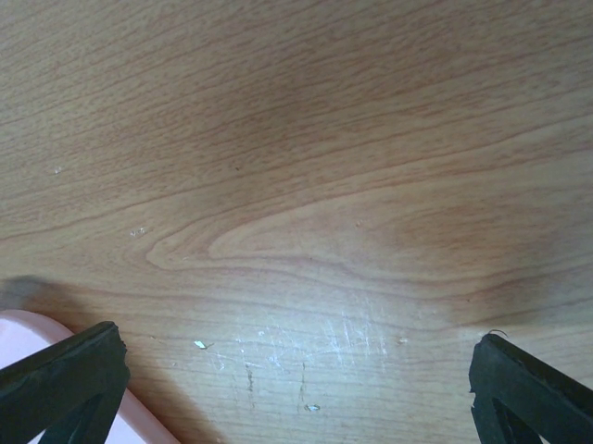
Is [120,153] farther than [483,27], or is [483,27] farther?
[120,153]

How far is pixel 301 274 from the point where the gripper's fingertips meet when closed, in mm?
27

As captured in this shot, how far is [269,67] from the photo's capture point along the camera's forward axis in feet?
0.331

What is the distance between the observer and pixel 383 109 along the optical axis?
96mm

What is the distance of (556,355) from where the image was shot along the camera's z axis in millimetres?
102

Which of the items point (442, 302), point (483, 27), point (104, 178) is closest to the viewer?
point (483, 27)

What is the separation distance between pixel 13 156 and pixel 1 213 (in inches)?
1.08

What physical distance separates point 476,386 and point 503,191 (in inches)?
1.96

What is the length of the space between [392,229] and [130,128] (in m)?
0.090

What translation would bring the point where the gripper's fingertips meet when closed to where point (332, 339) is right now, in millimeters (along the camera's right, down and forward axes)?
(11, 5, 25)

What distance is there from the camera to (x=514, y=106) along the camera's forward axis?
0.087 meters

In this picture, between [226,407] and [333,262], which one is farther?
[226,407]

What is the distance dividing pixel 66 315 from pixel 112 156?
7.8 cm

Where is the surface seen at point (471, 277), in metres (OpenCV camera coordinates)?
(0.049, 0.016, 0.102)

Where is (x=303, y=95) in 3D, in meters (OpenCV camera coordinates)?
(0.002, -0.035, 0.100)

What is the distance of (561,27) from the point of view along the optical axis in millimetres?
80

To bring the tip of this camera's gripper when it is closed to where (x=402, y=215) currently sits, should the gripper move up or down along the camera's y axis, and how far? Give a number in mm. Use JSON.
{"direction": "up", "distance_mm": 35}

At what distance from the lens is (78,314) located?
0.498 feet

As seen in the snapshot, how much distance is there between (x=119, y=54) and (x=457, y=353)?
0.458 ft

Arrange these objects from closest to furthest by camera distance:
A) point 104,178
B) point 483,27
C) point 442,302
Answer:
point 483,27 → point 442,302 → point 104,178

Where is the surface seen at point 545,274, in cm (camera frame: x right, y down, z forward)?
(6.6, 1.4, 9.6)

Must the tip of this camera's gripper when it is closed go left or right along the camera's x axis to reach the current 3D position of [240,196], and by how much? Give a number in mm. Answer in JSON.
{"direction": "left", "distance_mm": 19}

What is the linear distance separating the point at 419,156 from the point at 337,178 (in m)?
0.023

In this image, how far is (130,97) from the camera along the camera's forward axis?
115mm

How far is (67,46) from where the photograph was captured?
0.116 meters

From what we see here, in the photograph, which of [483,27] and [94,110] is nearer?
[483,27]

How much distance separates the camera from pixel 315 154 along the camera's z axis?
0.342ft
